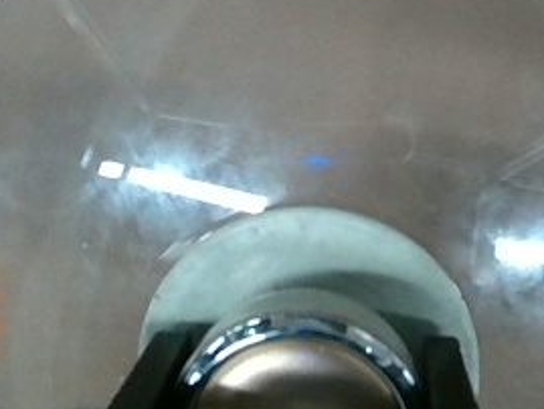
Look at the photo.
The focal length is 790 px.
[INFO] true distance the lid seen at [310, 61] to the spot at pixel [391, 63]: 0.026 m
[INFO] greater camera distance (the spot at pixel [379, 264], the spot at pixel [31, 306]): the spot at pixel [31, 306]
[INFO] the lid seen at [310, 61] camera depth: 0.252 m
